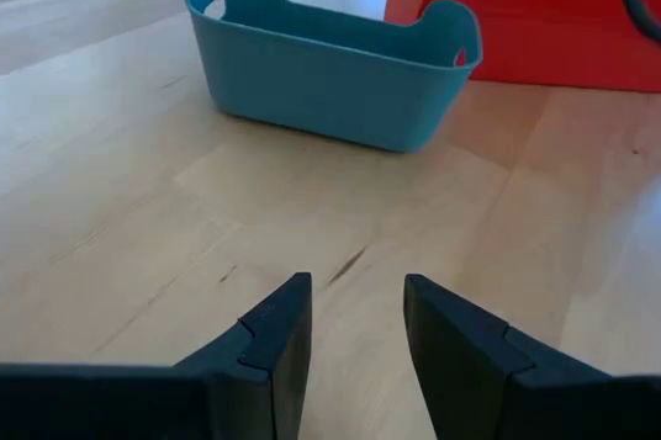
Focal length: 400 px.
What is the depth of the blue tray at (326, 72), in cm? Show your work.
Real size: about 13.7 cm
Edge pixels: (205, 71), (468, 75)
Apparent size = sqrt((468 - 205)^2 + (75 - 71)^2) = 263 px
Depth = focal length * real size / apparent size = 400 * 13.7 / 263 = 20.8 cm
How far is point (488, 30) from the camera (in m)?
0.282
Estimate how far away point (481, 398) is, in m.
0.063
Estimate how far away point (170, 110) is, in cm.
23.9
